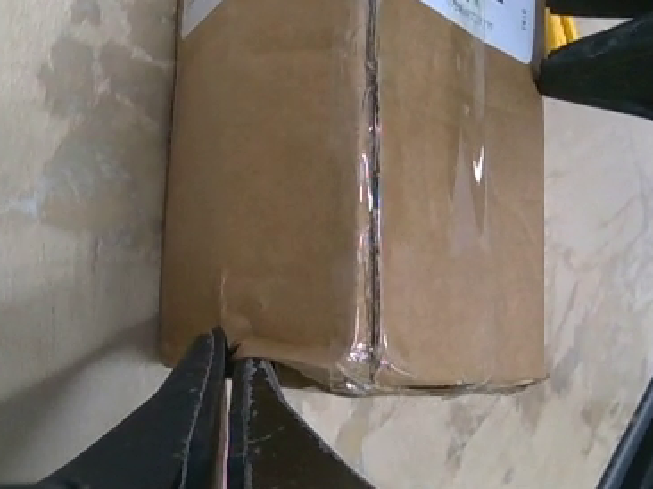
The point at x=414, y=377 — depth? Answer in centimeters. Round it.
14cm.
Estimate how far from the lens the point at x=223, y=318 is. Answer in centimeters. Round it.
14cm.
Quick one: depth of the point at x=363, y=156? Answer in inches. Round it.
5in.
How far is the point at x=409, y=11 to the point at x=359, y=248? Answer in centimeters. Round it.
5cm.
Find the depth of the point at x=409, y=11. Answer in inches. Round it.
6in.
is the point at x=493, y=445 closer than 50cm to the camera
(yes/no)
Yes.
